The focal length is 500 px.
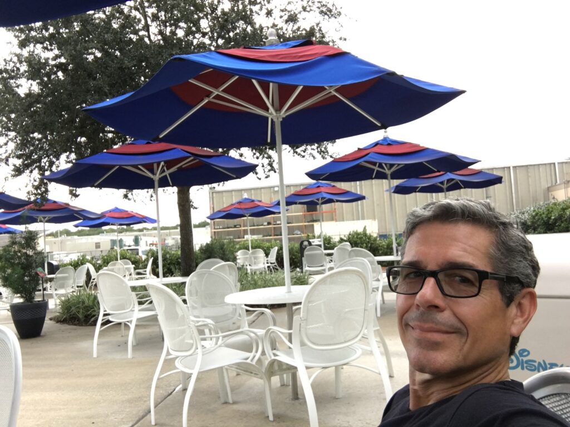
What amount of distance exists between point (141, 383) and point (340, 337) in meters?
2.26

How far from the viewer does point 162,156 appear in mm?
5918

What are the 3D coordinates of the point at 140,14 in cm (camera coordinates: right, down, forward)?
(-298, -411, 1038)

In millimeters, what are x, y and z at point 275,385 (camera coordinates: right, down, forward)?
(-79, 1473, 4301)

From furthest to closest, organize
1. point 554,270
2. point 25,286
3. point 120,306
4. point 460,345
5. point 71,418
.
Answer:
1. point 25,286
2. point 120,306
3. point 71,418
4. point 554,270
5. point 460,345

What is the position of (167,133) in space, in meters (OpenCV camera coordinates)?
(-1.12, -0.77, 4.79)

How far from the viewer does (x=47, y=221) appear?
13.0 m

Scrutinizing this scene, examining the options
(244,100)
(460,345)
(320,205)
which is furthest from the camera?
(320,205)

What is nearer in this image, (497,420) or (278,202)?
(497,420)

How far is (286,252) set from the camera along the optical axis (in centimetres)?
407

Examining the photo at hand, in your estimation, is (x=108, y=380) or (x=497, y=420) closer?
(x=497, y=420)

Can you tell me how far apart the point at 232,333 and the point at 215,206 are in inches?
818

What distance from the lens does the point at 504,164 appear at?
21.7 m

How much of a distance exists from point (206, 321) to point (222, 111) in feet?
6.84

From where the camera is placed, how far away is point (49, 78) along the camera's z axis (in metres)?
9.41

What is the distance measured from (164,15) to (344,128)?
6.79m

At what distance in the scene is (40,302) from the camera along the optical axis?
7.49 meters

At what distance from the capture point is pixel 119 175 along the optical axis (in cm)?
708

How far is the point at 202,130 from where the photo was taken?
5020 mm

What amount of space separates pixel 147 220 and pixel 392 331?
1144cm

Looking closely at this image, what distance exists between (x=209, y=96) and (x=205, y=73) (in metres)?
0.38

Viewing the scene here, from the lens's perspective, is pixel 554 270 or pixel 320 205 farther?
pixel 320 205

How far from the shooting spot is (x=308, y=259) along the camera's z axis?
440 inches
